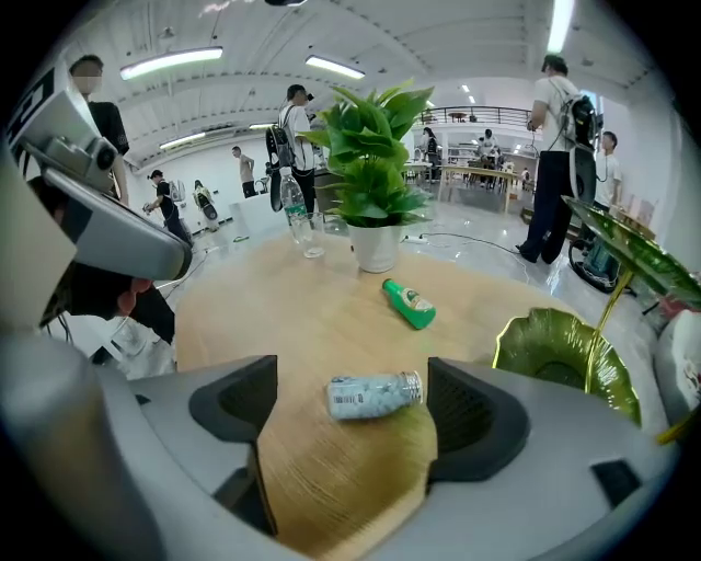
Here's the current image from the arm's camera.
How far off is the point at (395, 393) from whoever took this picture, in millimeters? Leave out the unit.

121

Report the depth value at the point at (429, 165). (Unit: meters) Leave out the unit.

2.976

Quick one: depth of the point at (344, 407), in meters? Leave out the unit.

0.120

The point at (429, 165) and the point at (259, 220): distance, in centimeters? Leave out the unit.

369.3

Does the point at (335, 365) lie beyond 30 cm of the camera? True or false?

false

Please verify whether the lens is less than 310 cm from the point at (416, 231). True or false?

true

